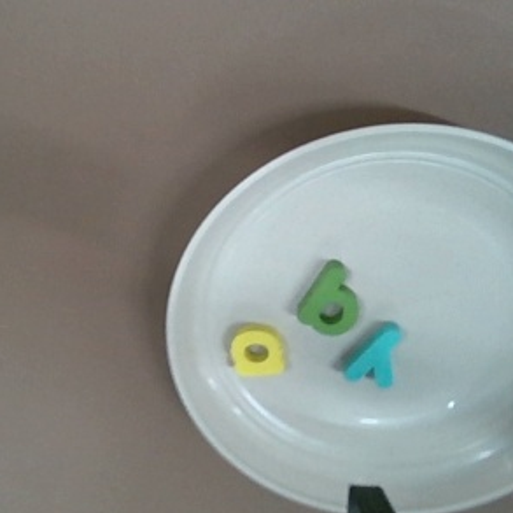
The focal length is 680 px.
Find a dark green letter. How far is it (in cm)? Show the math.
Pixel: (330, 298)
Edge pixels: (311, 286), (357, 315)
Size in pixels = sqrt((357 - 311)**2 + (315 - 286)**2) = 54 px
Real size ~ 2.6 cm
Depth = focal length * real size / size in pixels = 680 * 2.6 / 54 = 32.7 cm
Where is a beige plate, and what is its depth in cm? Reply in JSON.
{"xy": [492, 233], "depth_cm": 28.9}
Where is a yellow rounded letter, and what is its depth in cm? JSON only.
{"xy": [254, 349], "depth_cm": 33.0}
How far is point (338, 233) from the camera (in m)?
0.299
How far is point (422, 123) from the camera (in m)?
0.252
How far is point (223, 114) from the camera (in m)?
0.287
